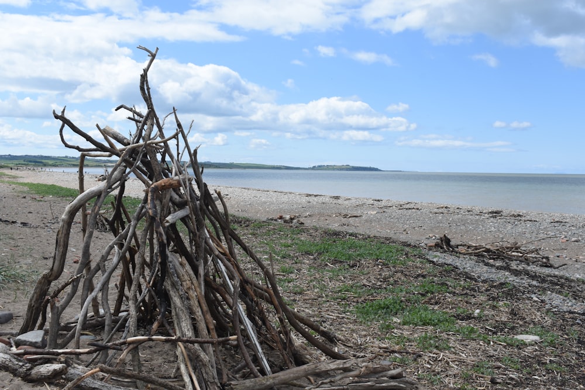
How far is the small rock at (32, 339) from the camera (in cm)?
358.0
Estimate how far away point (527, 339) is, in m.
5.684
